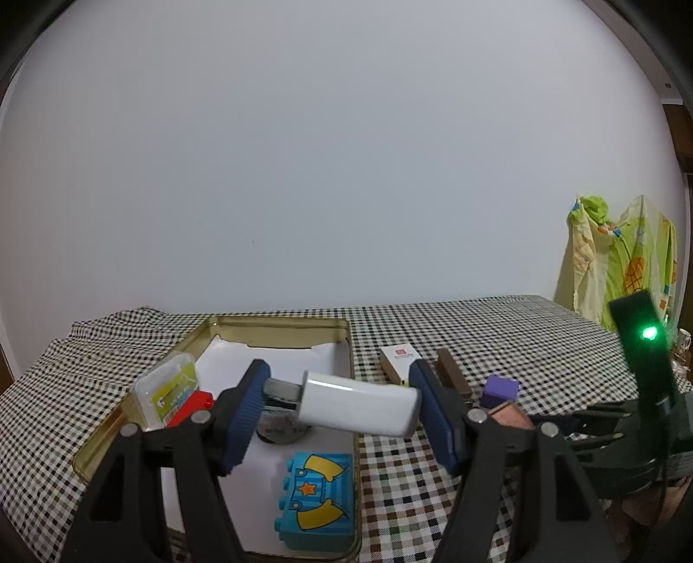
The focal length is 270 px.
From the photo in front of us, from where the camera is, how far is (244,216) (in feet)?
1.50

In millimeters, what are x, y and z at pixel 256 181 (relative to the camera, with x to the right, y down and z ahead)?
(-152, -209, 438)

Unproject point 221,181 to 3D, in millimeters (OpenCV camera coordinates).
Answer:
(-221, -214, 428)

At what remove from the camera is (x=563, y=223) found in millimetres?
538

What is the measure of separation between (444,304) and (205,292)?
0.50 metres

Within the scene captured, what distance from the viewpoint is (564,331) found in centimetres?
37.5

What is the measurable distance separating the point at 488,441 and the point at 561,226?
2.612 ft

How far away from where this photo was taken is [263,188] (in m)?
0.44

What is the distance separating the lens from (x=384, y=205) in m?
0.48

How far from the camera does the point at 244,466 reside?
0.17m

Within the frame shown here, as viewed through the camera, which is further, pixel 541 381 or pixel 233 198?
pixel 233 198

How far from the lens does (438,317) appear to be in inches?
18.46

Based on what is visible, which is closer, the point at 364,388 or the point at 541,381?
the point at 364,388

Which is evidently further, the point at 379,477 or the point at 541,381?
the point at 541,381

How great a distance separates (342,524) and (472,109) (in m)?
0.68

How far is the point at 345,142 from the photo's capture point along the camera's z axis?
43.1cm

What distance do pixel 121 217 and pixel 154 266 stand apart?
14.4 cm

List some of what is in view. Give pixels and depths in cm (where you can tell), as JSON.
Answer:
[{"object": "smooth white rounded block", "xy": [357, 405], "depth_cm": 9.4}, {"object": "gold tin tray", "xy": [277, 323], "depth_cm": 34.2}, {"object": "studded blue toy brick", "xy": [318, 505], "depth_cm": 11.0}, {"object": "clear plastic case", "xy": [167, 388]}, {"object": "red brick", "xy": [193, 405]}]
